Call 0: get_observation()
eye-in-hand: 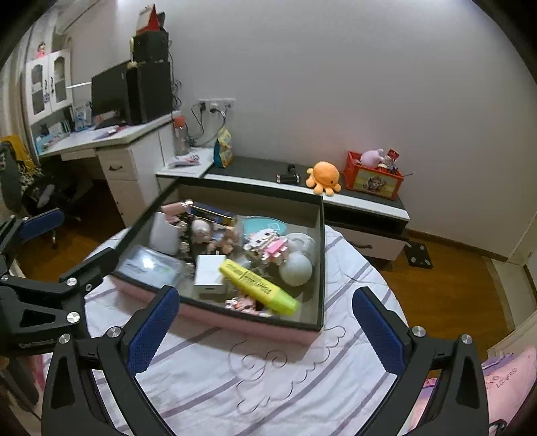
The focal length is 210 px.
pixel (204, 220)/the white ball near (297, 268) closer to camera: the white ball near (297, 268)
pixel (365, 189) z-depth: 1037 millimetres
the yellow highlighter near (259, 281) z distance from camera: 225 millimetres
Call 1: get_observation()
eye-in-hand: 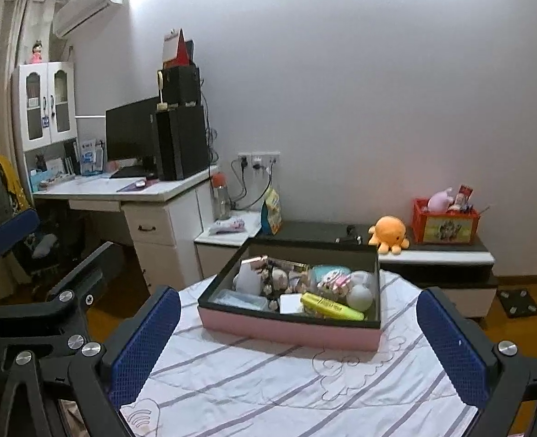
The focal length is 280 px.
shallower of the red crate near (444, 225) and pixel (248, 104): the red crate near (444, 225)
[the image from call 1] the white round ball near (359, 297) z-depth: 416 millimetres
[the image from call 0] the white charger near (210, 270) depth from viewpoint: 254 millimetres
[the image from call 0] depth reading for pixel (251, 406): 155 millimetres
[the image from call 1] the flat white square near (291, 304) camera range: 439 millimetres
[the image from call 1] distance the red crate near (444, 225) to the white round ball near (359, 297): 980 millimetres
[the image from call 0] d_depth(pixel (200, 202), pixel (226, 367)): 193 millimetres
